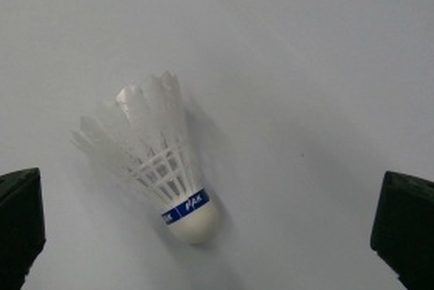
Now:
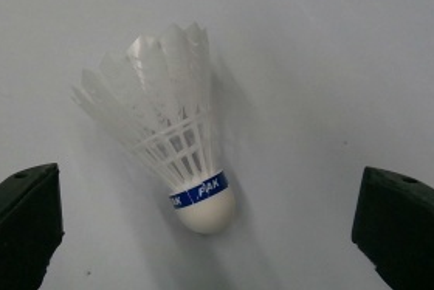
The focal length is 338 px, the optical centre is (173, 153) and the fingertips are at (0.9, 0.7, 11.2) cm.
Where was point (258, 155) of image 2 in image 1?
[232, 174]
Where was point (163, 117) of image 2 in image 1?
[149, 148]
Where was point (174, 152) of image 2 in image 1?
[161, 177]
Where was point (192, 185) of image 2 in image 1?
[179, 202]
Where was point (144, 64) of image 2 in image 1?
[130, 106]
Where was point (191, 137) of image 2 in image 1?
[174, 163]
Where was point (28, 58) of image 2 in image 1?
[27, 113]
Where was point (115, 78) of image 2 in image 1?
[108, 120]
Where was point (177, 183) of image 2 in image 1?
[167, 202]
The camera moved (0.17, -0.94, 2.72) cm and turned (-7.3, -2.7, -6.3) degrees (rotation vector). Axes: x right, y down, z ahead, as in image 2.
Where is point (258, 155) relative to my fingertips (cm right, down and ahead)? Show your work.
In image 1: (232, 174)
Lens distortion: small
Without the rotation = (232, 174) rotated by (7.3, 2.7, 6.3) degrees = (248, 138)
Shift in y = 138 - 155 = -17 px
Pixels from centre = 138 - 153 = -15 px
Depth = (focal length * move down - pixels from centre * move ahead) / shift = (338 * (-0.94) - (-15) * 2.72) / (-17) = (-317.72 - (-40.8)) / (-17) = -276.92 / (-17) = 16.3 cm
Right of the camera = (x - centre x) * depth / focal length = (258 - 173) * 16.3 / 338 = 4.1 cm
Down from the camera = (y - centre y) * depth / focal length = (155 - 153) * 16.3 / 338 = 0.1 cm
Offset = (right, down, depth) - fingertips = (4.1, 0.1, 16.3) - (0.9, 0.7, 11.2) = (3.2, -0.6, 5.1) cm
If I closed now, would that point be between the fingertips? no
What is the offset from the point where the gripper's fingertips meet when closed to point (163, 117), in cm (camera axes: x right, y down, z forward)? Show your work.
In image 1: (149, 148)
Lens distortion: small
Without the rotation = (149, 148) rotated by (7.3, 2.7, 6.3) degrees = (168, 103)
Shift in y = 103 - 117 = -14 px
Pixels from centre = 103 - 153 = -50 px
Depth = (focal length * move down - pixels from centre * move ahead) / shift = (338 * (-0.94) - (-50) * 2.72) / (-14) = (-317.72 - (-136)) / (-14) = -181.72 / (-14) = 13.0 cm
Right of the camera = (x - centre x) * depth / focal length = (163 - 173) * 13.0 / 338 = -0.4 cm
Down from the camera = (y - centre y) * depth / focal length = (117 - 153) * 13.0 / 338 = -1.4 cm
Offset = (right, down, depth) - fingertips = (-0.4, -1.4, 13.0) - (0.9, 0.7, 11.2) = (-1.3, -2.1, 1.8) cm
If I closed now, would that point be between the fingertips? no
